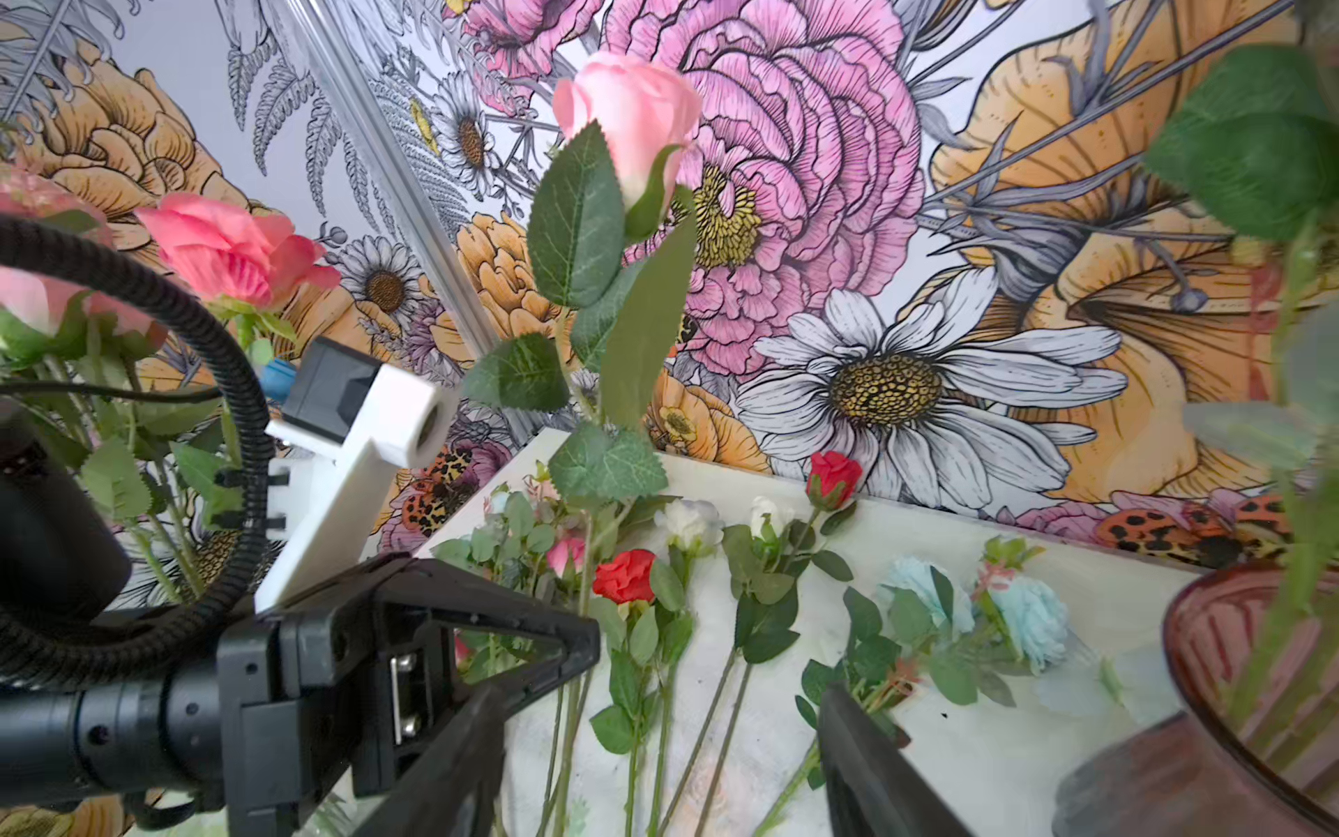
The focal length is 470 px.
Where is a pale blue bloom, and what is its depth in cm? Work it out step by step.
Pixel: (1029, 605)
Opposite edges: (1009, 632), (1062, 602)
Span in pixels = √((1062 − 1009)² + (632 − 602)²) = 61 px
Physical span ≈ 4.3 cm
Distance = focal length × physical span ÷ span in pixels = 470 × 4.3 ÷ 61 = 33.1 cm
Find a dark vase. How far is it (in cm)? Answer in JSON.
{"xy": [1178, 780], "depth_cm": 19.8}
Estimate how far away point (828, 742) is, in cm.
8.7
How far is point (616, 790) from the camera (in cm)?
38.7
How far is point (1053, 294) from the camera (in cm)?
34.4
